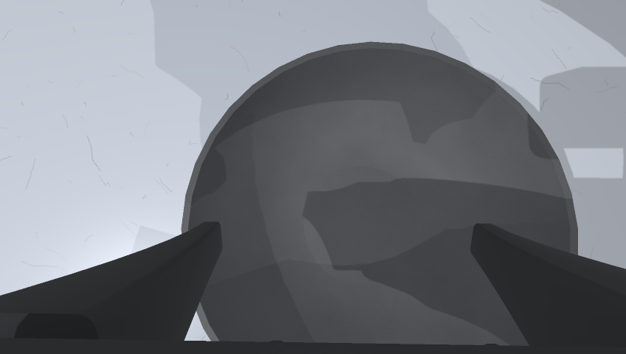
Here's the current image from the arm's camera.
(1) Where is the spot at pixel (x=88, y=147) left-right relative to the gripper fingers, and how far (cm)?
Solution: 15.4 to the left
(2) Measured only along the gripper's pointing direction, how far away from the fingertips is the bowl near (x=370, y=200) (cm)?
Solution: 5.7
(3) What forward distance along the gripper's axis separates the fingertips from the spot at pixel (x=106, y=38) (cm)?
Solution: 10.6
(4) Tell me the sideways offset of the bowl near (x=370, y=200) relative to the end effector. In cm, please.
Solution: 1.9 to the right
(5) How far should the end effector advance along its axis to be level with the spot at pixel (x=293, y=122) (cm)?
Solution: 5.7
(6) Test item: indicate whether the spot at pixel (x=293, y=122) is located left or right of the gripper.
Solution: left
